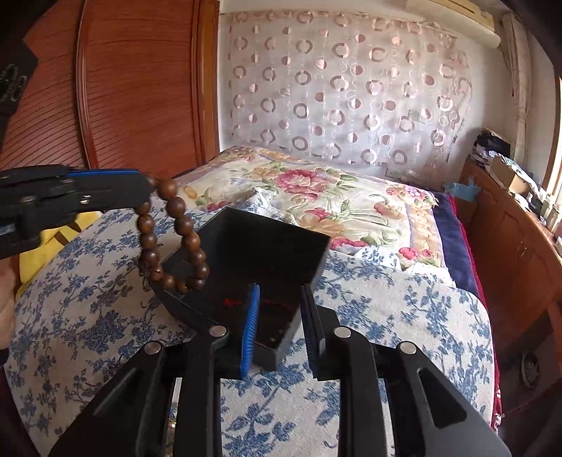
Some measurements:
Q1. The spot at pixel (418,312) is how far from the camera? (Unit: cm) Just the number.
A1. 20.0

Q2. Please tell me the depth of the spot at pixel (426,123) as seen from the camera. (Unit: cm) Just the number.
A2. 133.2

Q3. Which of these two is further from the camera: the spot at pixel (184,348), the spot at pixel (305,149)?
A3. spot at pixel (305,149)

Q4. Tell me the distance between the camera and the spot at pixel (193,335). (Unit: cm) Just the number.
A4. 18.2

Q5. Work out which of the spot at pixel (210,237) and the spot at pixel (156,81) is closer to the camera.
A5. spot at pixel (210,237)

